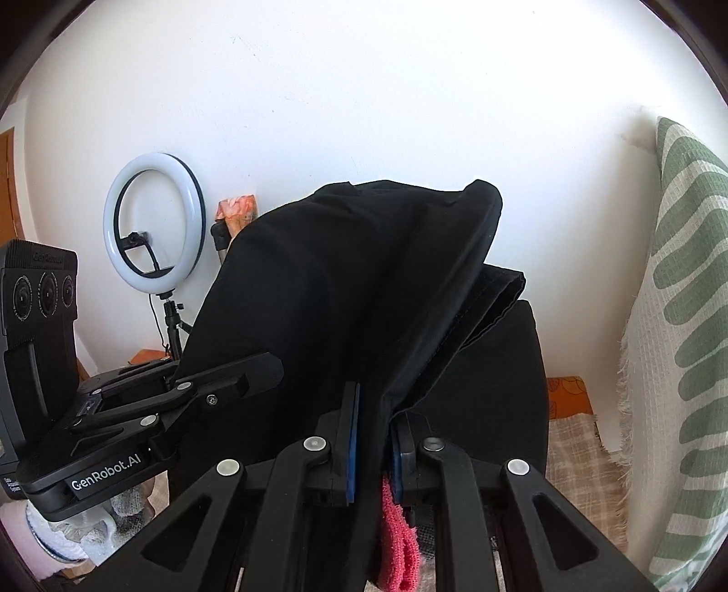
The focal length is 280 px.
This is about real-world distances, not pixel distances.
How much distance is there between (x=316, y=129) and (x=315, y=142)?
0.017 metres

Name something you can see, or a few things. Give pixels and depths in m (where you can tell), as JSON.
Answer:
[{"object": "pink scrap", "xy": [401, 538]}, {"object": "pants", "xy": [341, 283], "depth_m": 0.144}]

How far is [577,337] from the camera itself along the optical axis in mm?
334

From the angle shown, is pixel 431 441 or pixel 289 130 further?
pixel 289 130

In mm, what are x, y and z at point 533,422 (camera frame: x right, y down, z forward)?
(143, 92, 198)

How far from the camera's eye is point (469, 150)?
0.251m

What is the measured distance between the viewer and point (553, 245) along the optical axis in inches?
11.01

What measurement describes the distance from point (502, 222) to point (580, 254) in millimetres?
118

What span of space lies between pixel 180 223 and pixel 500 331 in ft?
1.647

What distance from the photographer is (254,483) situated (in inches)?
2.52

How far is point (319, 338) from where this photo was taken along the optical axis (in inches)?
5.73

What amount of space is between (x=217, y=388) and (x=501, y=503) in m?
0.112

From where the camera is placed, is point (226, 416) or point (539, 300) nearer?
point (226, 416)

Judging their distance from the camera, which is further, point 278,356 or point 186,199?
point 186,199

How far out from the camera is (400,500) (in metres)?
0.067

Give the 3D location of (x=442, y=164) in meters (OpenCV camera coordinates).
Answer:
(0.082, -0.165, 0.268)

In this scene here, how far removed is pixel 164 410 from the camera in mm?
86

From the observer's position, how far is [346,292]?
0.142 m
